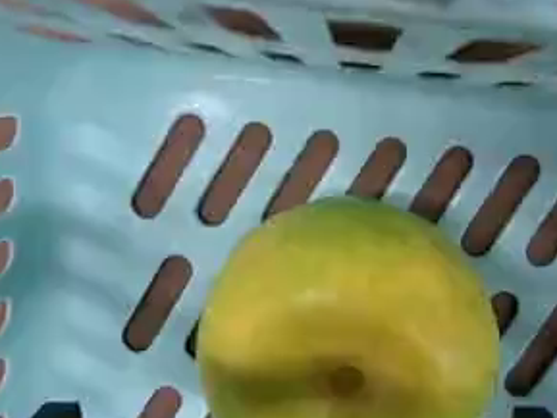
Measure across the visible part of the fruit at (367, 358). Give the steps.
True size ~ 7.6 cm
Edges: (217, 283), (479, 414)
Apparent size = sqrt((479 - 217)**2 + (414 - 283)**2) = 293 px
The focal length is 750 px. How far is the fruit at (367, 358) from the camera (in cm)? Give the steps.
Distance = focal length * true size / apparent size = 750 * 7.6 / 293 = 19.5 cm
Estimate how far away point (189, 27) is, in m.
0.140
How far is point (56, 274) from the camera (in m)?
0.247
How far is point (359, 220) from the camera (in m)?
0.198
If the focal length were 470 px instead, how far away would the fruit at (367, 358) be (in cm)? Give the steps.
Distance = focal length * true size / apparent size = 470 * 7.6 / 293 = 12.2 cm
